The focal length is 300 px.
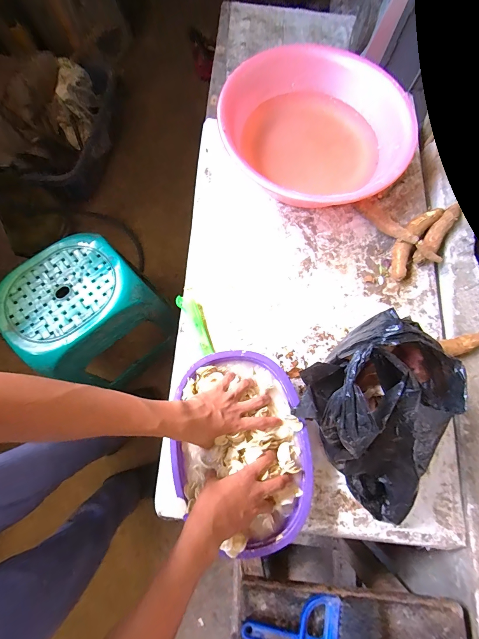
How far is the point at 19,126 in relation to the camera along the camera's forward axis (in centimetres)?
122.8

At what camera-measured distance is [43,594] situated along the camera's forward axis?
0.497m

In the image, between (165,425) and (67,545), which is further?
(67,545)

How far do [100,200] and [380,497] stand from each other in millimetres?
1454

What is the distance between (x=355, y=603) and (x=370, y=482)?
0.596 ft

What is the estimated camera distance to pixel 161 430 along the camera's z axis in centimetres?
38.8

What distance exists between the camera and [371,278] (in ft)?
2.162

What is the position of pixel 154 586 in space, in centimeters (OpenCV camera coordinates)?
(-9.1, 28.6, 31.9)

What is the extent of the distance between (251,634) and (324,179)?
875 millimetres

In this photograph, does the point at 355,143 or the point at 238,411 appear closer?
the point at 238,411

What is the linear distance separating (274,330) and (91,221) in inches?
43.09

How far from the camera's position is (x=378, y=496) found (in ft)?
1.647

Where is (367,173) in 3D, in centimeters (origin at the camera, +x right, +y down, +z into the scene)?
(30.0, -34.2, 70.2)

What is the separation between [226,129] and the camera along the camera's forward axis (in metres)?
0.651

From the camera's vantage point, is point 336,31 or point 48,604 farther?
point 336,31

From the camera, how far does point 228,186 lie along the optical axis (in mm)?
724

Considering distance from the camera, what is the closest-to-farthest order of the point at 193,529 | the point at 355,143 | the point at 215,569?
the point at 193,529 → the point at 355,143 → the point at 215,569

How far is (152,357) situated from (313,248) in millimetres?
612

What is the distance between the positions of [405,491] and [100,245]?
79.9 cm

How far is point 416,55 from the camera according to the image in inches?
29.15

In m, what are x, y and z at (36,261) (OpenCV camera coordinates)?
(-0.493, -0.141, 0.724)

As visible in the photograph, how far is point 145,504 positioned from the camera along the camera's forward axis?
1.207 meters

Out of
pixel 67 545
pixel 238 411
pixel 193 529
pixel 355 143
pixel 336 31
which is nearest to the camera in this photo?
pixel 193 529
